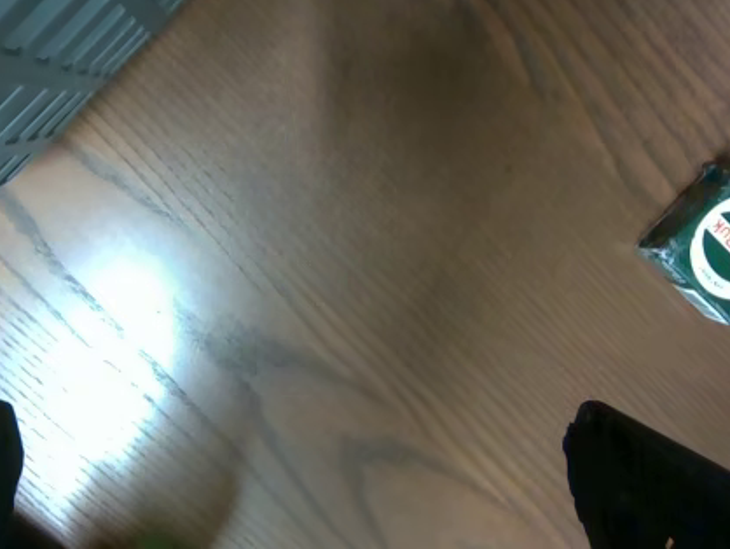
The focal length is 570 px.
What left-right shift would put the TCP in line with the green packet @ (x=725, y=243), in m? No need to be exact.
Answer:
Right by 0.23 m.
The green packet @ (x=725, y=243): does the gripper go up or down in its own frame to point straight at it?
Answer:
Down.
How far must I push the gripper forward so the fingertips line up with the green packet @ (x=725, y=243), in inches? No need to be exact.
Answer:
Approximately 8 in.
